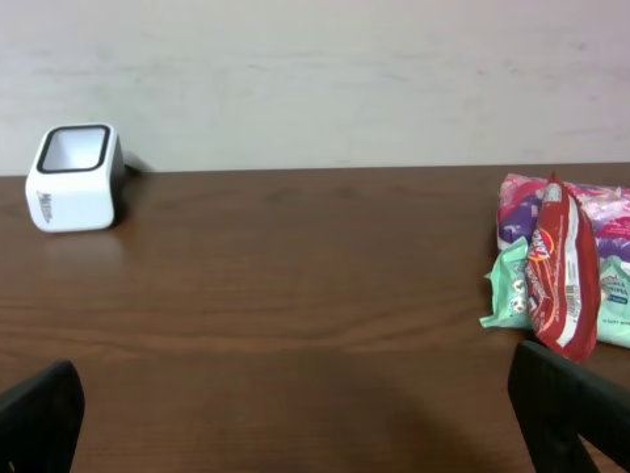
**With 400 mm more along my pointing direction, would I still be short of the red wrapper?**
No.

**With 600 mm more along my pointing direction, would I still be short of the white barcode scanner?**
No.

**Does the white barcode scanner lie left or right of the jaws?**
Left.

**Looking at the image, is the red wrapper situated on the gripper's left or right?**
Right.

